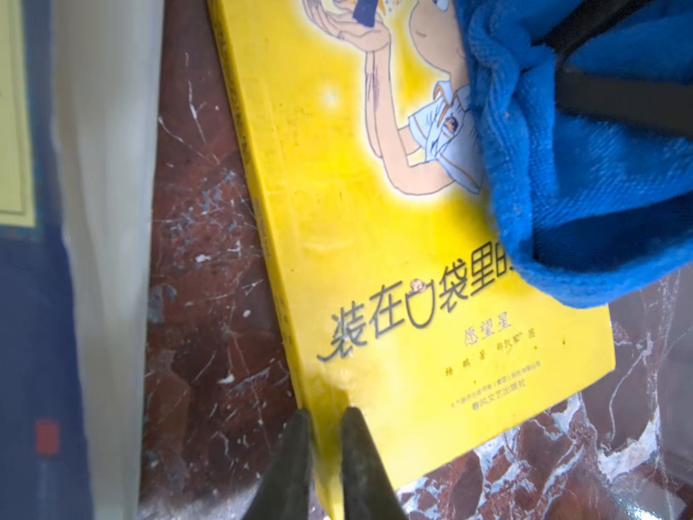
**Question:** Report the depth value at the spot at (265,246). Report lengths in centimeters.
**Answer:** Depth: 9.6cm.

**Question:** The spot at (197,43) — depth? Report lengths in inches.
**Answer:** The spot at (197,43) sits about 3.5in away.

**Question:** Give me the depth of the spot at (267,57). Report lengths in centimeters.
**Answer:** 8.7cm.

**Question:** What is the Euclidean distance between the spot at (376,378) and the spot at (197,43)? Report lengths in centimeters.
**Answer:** Straight line: 12.1cm.

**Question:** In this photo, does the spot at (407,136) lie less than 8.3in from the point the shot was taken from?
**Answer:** yep

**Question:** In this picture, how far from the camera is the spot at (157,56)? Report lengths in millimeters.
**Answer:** That's 79mm.

